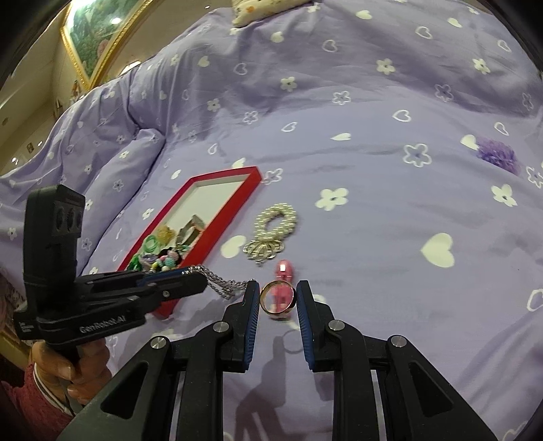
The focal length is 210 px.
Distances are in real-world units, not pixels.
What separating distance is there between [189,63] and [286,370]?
29.85 inches

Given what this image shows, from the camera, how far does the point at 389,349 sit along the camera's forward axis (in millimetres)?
62

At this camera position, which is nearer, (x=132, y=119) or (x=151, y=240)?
(x=151, y=240)

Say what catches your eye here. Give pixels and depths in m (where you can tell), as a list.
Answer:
- gold ring [277, 298]
- chain [222, 282]
- pillow [257, 10]
- pink hair clip [283, 270]: 0.204 m

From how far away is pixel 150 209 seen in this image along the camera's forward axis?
504 millimetres

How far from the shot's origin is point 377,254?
18.3cm

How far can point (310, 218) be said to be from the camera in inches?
9.97

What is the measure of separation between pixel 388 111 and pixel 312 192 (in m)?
0.26

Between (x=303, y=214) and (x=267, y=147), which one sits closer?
(x=303, y=214)

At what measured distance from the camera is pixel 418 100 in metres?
0.29

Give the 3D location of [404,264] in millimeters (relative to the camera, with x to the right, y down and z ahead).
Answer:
(118, 29, 164)

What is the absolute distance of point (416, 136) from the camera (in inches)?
10.37

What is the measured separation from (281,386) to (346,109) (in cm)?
47.5

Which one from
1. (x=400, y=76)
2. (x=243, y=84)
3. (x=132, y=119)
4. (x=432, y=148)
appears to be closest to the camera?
(x=432, y=148)

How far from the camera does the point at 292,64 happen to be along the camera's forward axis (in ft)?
1.31

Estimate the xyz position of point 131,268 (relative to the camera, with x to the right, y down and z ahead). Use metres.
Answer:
(-0.275, 0.067, 0.326)

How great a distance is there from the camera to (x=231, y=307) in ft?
0.32

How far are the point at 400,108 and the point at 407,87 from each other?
0.242 feet
